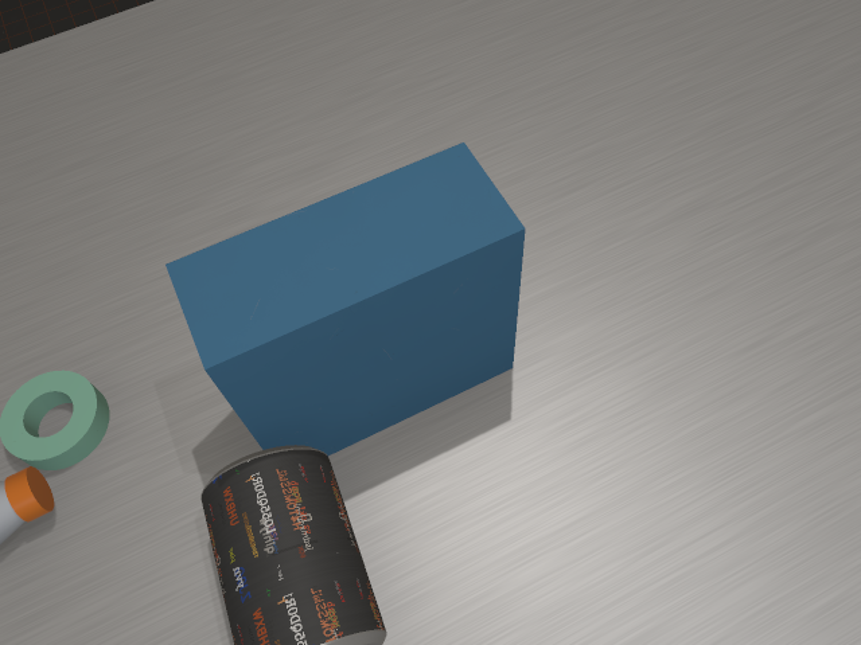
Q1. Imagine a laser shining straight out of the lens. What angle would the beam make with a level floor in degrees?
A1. 60 deg.

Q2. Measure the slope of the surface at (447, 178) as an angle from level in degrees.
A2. 0 deg.

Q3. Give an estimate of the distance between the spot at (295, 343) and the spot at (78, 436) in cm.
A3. 20.6 centimeters.

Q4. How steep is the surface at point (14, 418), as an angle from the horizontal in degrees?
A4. 0 deg.

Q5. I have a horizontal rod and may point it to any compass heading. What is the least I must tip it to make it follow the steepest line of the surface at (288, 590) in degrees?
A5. 2 deg.

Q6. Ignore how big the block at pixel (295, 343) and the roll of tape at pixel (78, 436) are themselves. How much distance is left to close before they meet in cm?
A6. 9.3 centimeters.

